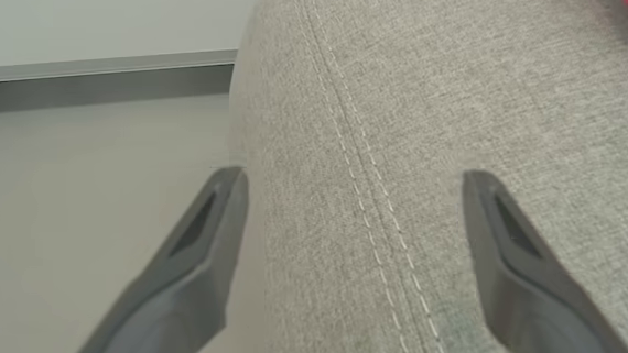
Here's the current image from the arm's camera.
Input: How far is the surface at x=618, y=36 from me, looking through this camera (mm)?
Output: 179
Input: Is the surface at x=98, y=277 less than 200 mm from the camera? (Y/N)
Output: N
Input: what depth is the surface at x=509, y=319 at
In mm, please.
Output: 83
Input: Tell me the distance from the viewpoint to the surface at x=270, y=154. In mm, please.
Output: 222
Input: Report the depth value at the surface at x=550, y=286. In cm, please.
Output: 8
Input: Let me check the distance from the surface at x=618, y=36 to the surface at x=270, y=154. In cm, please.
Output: 14
